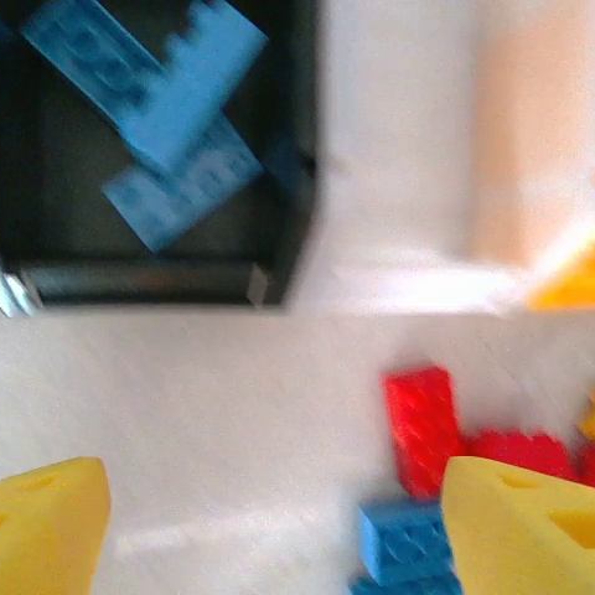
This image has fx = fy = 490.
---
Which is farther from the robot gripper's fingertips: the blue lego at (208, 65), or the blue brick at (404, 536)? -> the blue brick
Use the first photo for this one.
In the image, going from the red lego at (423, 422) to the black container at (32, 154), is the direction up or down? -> up
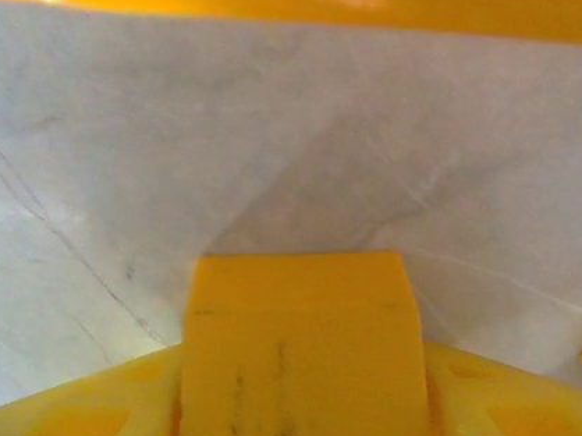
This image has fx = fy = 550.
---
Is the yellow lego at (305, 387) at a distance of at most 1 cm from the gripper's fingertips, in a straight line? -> no
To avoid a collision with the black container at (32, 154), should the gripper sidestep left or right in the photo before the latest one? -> right
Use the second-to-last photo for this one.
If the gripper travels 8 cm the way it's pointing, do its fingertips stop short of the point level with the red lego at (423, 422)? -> yes
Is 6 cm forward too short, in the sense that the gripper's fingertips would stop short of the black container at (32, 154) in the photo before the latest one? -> yes
